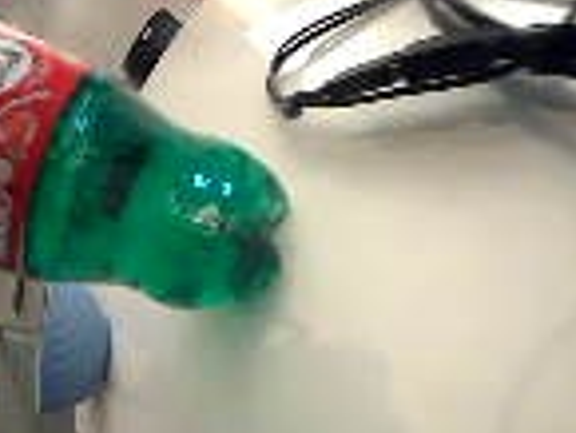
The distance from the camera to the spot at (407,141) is 102 millimetres.
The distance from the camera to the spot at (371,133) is 116 millimetres.
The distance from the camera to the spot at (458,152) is 86 millimetres.
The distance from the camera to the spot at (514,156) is 72 millimetres.
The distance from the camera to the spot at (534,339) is 50 millimetres.
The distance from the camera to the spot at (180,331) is 156 millimetres.
